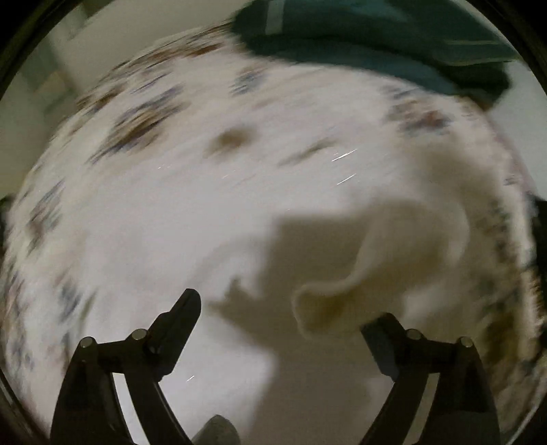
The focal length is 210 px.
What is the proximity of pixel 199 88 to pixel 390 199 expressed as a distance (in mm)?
442

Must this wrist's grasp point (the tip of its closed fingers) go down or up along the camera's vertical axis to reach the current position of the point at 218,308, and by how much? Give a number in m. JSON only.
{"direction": "down", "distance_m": 0.038}

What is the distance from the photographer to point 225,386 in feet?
0.54

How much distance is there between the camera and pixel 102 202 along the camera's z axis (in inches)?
10.42

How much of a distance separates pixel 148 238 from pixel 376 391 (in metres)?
0.32

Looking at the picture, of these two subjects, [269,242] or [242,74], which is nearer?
[269,242]

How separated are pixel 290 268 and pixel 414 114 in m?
0.40

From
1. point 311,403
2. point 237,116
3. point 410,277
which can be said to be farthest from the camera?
point 237,116

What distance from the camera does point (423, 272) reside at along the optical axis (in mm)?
195

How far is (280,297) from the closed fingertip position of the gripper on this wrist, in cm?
7.1

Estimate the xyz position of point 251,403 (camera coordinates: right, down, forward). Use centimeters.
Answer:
(-2.3, 16.5, 15.6)

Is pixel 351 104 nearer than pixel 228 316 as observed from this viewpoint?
No

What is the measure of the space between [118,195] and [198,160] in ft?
0.49

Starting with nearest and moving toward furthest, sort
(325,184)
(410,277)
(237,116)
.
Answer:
(410,277) < (325,184) < (237,116)

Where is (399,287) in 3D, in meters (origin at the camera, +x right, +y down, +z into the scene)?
(0.134, 0.056, 0.191)

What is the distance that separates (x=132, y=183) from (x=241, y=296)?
249 millimetres

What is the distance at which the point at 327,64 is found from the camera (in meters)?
0.33

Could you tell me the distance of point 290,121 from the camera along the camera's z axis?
0.30m

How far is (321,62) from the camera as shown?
328mm

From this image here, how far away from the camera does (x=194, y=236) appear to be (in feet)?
0.75

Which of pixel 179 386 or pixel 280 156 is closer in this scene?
pixel 179 386

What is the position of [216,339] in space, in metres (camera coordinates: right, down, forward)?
(-0.057, 0.103, 0.183)

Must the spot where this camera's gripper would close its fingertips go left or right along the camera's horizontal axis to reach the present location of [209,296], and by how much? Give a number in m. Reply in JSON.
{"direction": "left", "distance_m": 0.065}

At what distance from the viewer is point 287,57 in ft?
1.10

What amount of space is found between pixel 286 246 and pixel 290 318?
7.2 cm

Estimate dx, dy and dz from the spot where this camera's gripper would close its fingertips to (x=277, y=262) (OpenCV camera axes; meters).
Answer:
(0.004, -0.008, 0.079)

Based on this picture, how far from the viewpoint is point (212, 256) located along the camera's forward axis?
0.711ft
